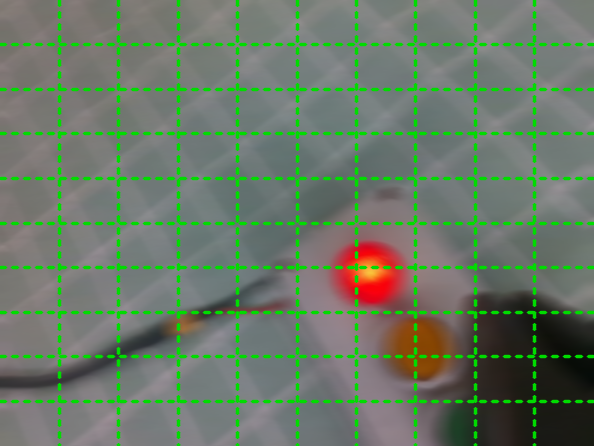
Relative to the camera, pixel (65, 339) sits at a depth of 36.2 cm.
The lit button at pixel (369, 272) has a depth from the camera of 24.2 cm.
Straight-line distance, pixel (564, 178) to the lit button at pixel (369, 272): 14.6 cm.
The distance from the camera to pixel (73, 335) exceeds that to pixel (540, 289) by 6.7 cm.
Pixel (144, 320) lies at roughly 35.0 cm from the camera.
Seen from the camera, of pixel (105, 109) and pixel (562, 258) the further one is pixel (105, 109).
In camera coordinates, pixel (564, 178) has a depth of 31.4 cm.
